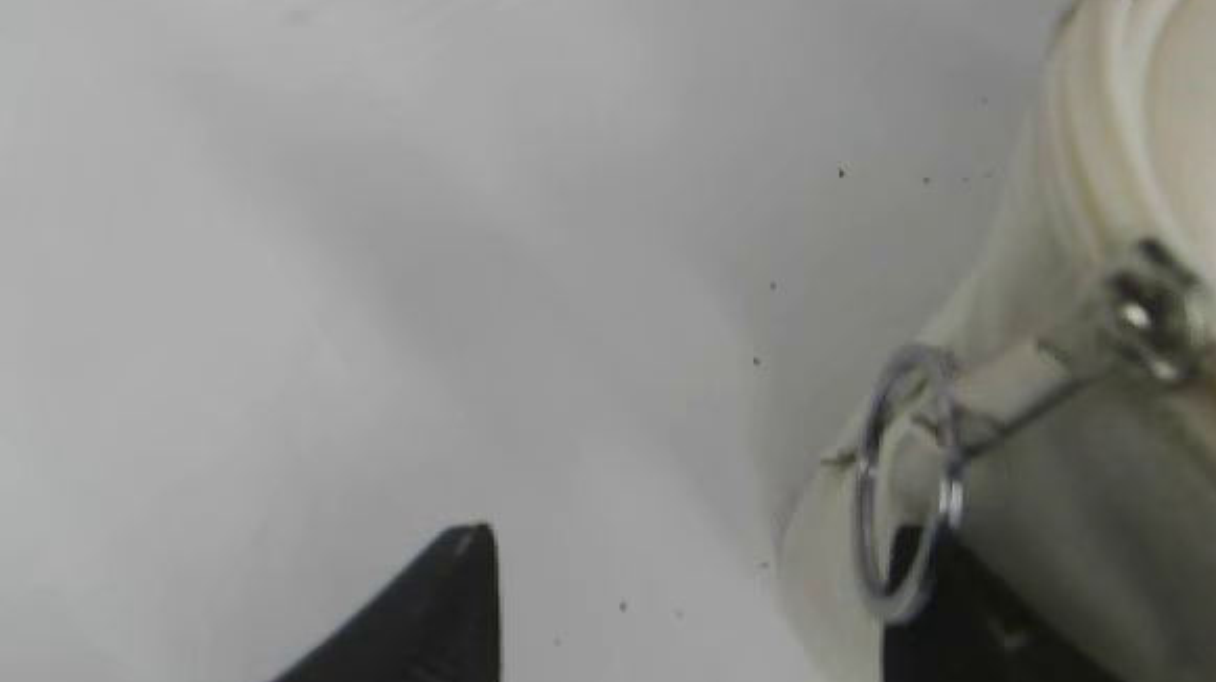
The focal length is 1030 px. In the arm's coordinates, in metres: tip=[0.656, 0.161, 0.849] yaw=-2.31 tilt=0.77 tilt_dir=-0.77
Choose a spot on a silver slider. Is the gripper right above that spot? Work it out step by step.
Silver slider: at (1150, 314)
Where the gripper would land: (670, 653)
Offset right in the picture: about 0.035 m
Offset up in the picture: about 0.014 m
Picture right, in the arm's axes = (cos(yaw), sin(yaw)) = (cos(-2.31), sin(-2.31)) = (-0.674, -0.739)
Picture up, in the arm's axes = (-sin(yaw), cos(yaw)) = (0.739, -0.674)
Move = offset right * picture right + offset up * picture up = 0.035 * (-0.674, -0.739) + 0.014 * (0.739, -0.674) = (-0.013, -0.035) m
New position = tip + move = (0.656, 0.161) + (-0.013, -0.035) = (0.643, 0.126) m
Length of the move = sqrt((-0.013)^2 + (-0.035)^2) = 0.037 m
Lined up (within 0.02 m)? 0.037 >= 0.02, so no
